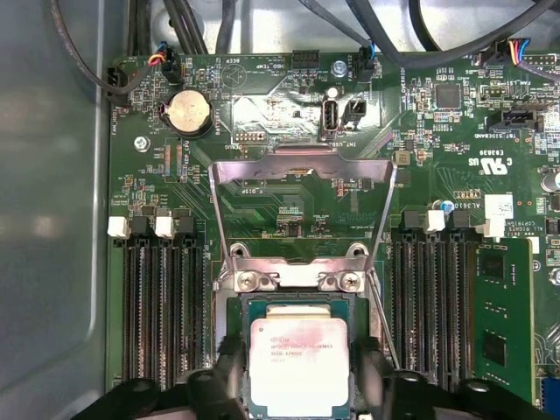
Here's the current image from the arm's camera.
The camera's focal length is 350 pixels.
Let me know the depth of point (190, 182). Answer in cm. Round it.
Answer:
about 16 centimetres
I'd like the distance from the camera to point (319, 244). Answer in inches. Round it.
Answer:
about 6 inches
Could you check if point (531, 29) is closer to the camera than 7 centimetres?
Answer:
no
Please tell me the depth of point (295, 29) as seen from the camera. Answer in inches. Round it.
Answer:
about 7 inches
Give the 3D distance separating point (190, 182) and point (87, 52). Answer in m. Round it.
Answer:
about 0.07 metres
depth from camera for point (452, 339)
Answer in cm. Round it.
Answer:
about 16 centimetres
